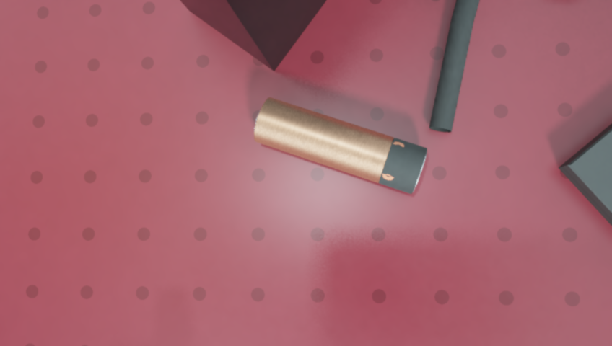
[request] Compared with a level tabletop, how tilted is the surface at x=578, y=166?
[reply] 1 degree.
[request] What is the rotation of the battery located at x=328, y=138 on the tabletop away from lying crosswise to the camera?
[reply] 19 degrees.
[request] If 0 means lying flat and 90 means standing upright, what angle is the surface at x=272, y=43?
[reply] 90 degrees.
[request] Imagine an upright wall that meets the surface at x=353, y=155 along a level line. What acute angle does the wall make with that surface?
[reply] 71 degrees.
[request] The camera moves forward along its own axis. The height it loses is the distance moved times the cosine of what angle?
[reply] 8 degrees.
